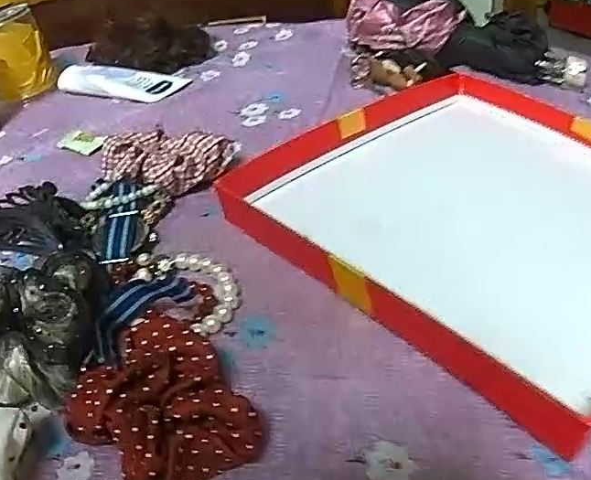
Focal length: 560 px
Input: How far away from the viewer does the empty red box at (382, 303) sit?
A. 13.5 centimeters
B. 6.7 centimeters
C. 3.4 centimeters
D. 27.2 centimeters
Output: D.
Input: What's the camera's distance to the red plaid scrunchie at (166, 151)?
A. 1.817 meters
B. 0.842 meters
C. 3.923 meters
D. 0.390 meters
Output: D.
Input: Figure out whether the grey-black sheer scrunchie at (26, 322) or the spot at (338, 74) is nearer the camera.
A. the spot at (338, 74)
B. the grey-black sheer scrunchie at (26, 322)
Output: B.
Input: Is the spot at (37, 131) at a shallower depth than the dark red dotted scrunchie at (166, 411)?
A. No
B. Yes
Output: A.
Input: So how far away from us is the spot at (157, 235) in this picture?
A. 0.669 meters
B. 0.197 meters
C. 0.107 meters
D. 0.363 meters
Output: D.
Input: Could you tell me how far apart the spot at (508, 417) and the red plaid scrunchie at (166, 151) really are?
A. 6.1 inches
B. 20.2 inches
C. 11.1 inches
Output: C.
